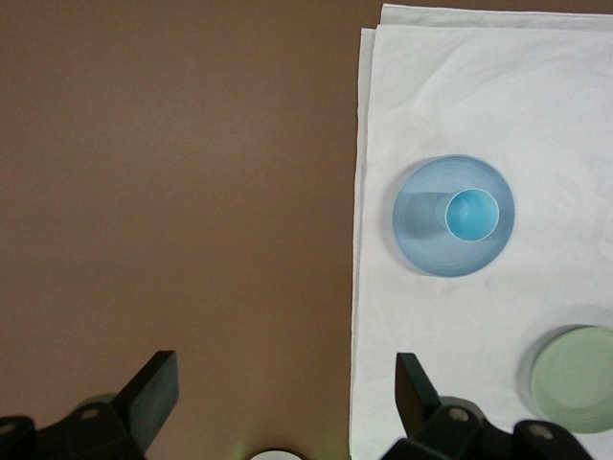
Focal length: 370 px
Question: If the cup were set centered on the plate at (431,248), would some of the plate at (431,248) still show around it when seen from above?
Answer: yes

Question: Is the cup closest to the right or left edge of the photo?
Answer: right

Question: Would rotating the camera to the right push the plate at (431,248) further from the centre of view?
Answer: no

Question: Two boxes are each made to snugly fit one item, the cup or the plate at (431,248). Which box is made for the plate at (431,248), the smaller box or the bigger box?
Answer: the bigger box

